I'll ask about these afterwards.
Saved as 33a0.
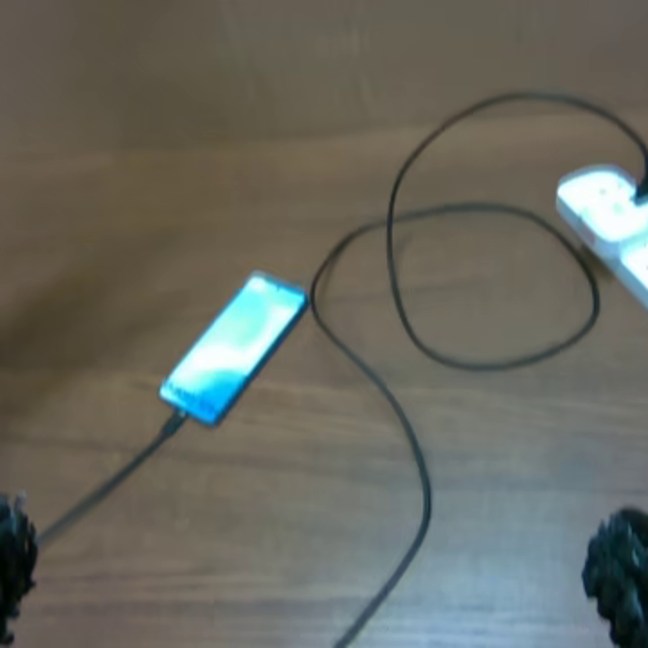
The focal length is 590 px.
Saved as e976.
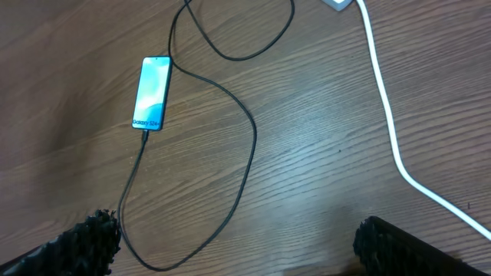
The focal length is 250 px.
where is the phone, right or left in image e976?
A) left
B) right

A) left

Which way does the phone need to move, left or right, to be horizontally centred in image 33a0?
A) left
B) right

B) right

